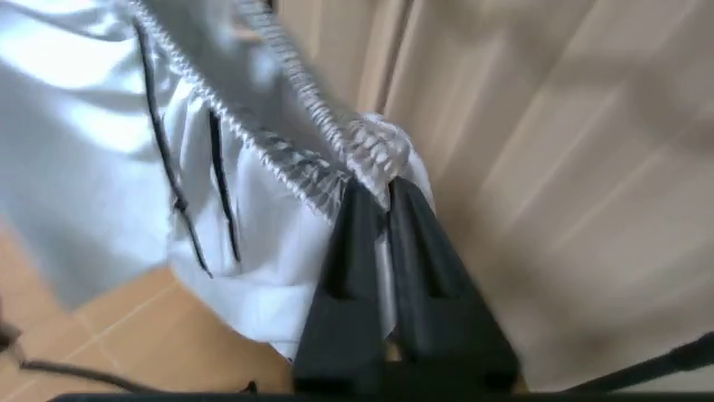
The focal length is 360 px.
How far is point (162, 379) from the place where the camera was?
969mm

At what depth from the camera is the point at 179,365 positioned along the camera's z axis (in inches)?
39.03

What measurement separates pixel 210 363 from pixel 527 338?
0.92 m

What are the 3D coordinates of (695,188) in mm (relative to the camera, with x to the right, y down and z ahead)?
(543, -19, 566)

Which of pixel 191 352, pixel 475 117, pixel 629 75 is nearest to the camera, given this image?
pixel 629 75

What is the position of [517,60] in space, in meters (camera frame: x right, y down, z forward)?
(0.279, -0.238, 0.614)

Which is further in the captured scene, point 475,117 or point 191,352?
point 191,352

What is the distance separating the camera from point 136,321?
3.436ft

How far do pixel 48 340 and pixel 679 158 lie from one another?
1.50 meters

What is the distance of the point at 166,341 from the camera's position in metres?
1.02

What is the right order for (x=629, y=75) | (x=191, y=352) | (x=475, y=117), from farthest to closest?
(x=191, y=352) → (x=475, y=117) → (x=629, y=75)

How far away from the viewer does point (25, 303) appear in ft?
3.42

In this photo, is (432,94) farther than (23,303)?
No

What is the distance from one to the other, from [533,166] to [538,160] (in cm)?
1.9

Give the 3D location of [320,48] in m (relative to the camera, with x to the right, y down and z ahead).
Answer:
(-0.072, -0.331, 0.789)

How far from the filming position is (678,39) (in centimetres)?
47.2

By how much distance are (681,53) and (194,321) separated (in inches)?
47.88

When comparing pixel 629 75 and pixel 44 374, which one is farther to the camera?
pixel 44 374

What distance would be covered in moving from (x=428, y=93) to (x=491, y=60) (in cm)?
14.2

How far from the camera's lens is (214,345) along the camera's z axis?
1.03 metres

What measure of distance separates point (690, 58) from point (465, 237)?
59.1 cm

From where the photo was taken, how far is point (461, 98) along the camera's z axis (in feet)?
2.35

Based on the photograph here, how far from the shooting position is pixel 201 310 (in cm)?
108.8
